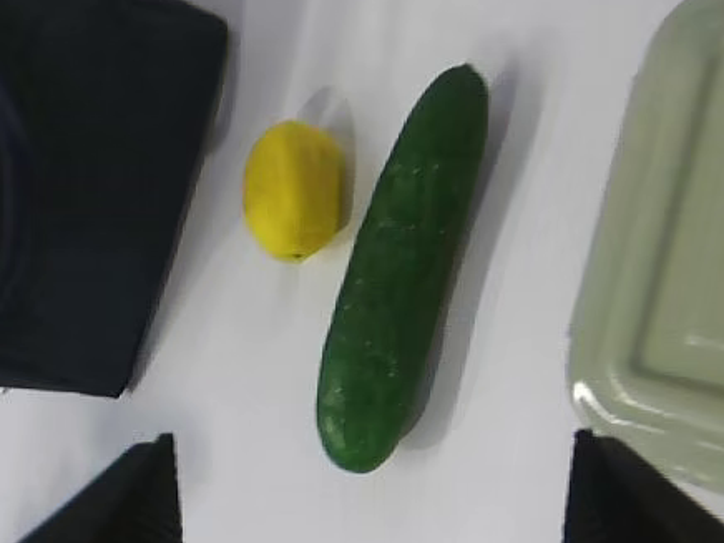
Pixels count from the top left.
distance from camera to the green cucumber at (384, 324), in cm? The camera is 33.7 cm from the green cucumber at (384, 324).
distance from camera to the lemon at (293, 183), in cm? The camera is 38.0 cm from the lemon at (293, 183).
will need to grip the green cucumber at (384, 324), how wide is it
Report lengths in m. Somewhere near 0.042 m.
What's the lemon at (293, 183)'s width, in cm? Probably around 4.7 cm.
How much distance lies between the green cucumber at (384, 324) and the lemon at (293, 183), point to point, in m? I get 0.089 m.
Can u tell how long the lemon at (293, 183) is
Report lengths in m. It's 0.067 m long.
